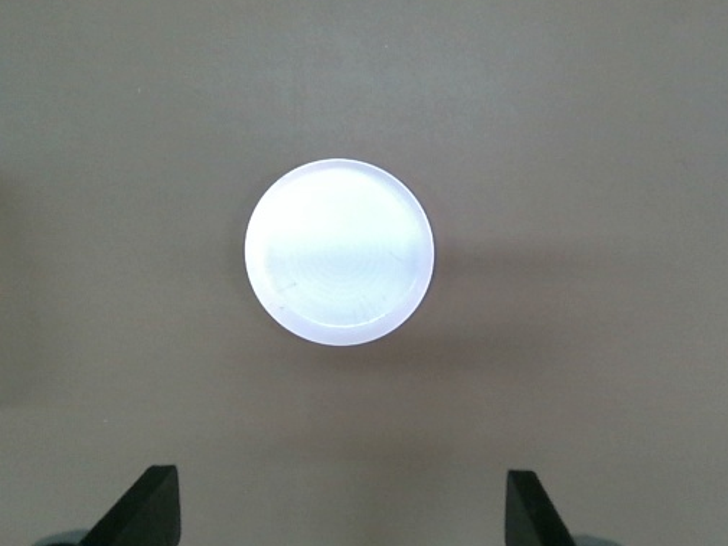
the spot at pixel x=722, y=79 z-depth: 514 millimeters
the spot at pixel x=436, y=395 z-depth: 585 millimeters
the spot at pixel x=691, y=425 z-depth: 578 millimeters
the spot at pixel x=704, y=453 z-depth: 583 millimeters
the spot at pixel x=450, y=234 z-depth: 553 millimeters
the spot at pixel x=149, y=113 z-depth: 545 millimeters
